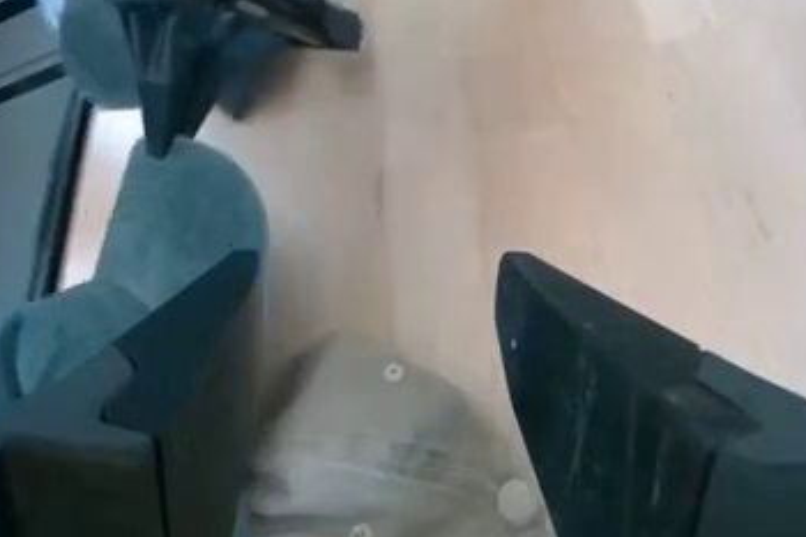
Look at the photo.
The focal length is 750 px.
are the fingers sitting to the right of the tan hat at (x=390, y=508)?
no
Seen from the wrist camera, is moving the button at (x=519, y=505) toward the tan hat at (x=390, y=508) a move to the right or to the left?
left
